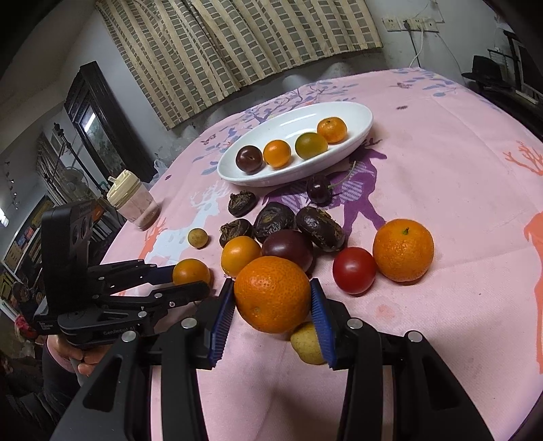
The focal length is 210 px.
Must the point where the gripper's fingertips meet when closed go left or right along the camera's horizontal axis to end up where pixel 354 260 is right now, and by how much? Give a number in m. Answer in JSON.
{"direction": "right", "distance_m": 0.050}

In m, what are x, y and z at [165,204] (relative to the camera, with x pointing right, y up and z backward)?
(-0.237, 0.058, -0.416)

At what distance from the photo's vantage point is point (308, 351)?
0.102 meters

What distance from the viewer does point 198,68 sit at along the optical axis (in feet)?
2.719

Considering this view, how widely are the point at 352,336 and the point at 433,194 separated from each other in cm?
16.2

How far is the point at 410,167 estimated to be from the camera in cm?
18.4

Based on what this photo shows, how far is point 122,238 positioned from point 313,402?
1.716ft

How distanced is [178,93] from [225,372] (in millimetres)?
1410

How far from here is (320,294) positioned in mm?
98

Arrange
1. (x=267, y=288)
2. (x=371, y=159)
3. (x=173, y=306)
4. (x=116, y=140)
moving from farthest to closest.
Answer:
1. (x=116, y=140)
2. (x=371, y=159)
3. (x=173, y=306)
4. (x=267, y=288)

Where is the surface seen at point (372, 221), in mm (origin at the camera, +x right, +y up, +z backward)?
(86, 8, -166)

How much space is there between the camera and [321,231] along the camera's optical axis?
0.145m

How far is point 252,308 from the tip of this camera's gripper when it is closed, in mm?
28

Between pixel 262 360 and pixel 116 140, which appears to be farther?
pixel 116 140

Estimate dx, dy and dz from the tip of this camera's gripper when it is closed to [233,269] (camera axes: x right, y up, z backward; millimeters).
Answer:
(-34, 4, -45)

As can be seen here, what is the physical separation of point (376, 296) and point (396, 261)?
2.9 cm

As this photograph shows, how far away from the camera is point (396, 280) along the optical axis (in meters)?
0.117

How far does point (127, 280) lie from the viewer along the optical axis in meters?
0.176

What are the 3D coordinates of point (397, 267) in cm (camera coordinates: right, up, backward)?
(7.6, -2.2, -10.9)

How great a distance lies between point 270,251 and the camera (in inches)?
6.01

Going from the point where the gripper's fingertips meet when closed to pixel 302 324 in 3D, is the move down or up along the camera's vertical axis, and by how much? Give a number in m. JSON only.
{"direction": "down", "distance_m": 0.020}

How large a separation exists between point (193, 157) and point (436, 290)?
2.056ft

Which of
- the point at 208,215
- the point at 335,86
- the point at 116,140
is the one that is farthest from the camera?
the point at 116,140

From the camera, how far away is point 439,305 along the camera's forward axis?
9.5cm

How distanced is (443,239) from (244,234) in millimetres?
181

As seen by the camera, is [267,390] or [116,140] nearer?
[267,390]

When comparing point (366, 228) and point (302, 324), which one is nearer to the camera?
point (302, 324)
